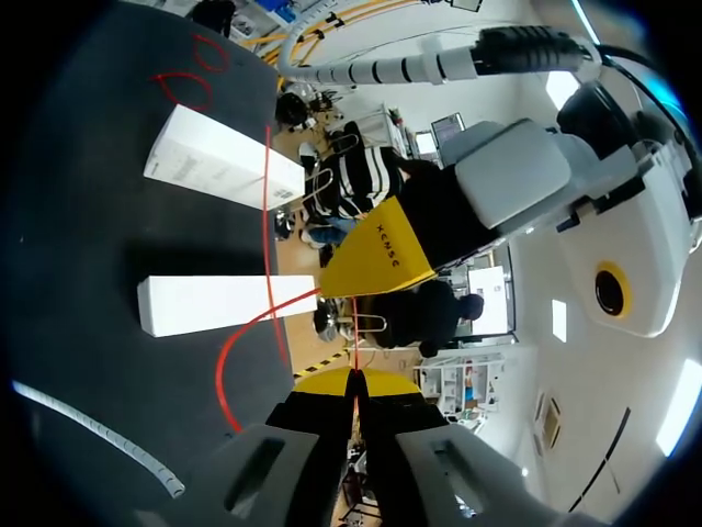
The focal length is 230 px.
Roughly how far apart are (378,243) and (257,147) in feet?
1.112

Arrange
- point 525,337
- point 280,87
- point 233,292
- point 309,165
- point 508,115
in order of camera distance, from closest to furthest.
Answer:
point 233,292 < point 280,87 < point 309,165 < point 508,115 < point 525,337

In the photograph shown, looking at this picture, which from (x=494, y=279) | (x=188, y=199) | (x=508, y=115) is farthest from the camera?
(x=508, y=115)

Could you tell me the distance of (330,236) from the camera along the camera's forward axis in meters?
1.681

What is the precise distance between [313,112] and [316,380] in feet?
8.477

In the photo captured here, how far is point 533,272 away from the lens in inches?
141.27

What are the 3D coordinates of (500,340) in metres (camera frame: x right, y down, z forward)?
(3.517, 1.762, 4.675)

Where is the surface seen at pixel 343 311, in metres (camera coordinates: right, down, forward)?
(-0.120, 0.388, 2.096)

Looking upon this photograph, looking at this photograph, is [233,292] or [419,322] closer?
[233,292]

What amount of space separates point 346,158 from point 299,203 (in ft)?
2.462

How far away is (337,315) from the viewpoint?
196.6 cm

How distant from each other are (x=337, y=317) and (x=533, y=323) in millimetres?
4166

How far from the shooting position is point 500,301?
1.757m

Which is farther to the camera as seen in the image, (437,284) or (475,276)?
(475,276)

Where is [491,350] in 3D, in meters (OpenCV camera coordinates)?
(2.700, 1.638, 3.853)

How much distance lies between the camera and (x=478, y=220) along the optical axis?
60 millimetres

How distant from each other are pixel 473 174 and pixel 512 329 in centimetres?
631.4

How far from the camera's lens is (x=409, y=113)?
2801 mm

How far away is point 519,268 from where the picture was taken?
14.358 ft

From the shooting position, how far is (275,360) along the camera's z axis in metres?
0.423

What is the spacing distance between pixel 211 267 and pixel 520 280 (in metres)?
5.698

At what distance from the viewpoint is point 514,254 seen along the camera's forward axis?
4550 mm

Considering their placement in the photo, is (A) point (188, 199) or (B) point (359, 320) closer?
(A) point (188, 199)
